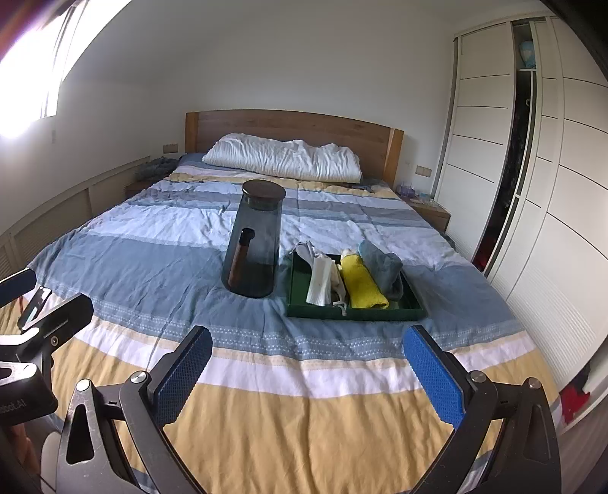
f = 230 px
Seen from the camera, pixel (410, 181) lies at a depth of 1.97 m.
The distance separating pixel (346, 123) and pixel (390, 98) is roughly 0.51 m.
From where the picture was taken, pixel (452, 398) is about 0.06 m away.
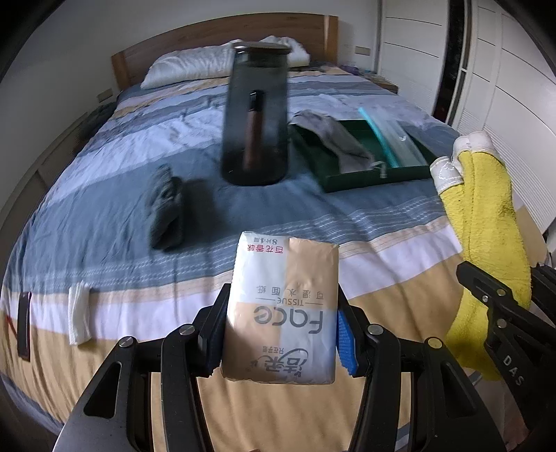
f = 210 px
Seen from the camera, pixel (297, 80) lies at a depth of 0.87 m.
The distance separating pixel (253, 287) and pixel (420, 110) is roughly 0.98 m.
From where the picture was taken, pixel (313, 136) is about 0.44 m away.
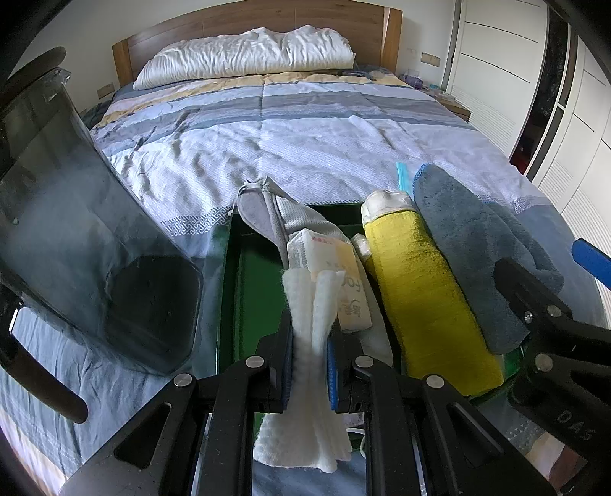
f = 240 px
Seen from the camera, pixel (421, 127) lies at a depth of 0.46 m.
The distance separating pixel (196, 148) and pixel (387, 68) is roughly 1.41 m.
From where the picture was taken, pixel (275, 111) is about 0.49 m away.
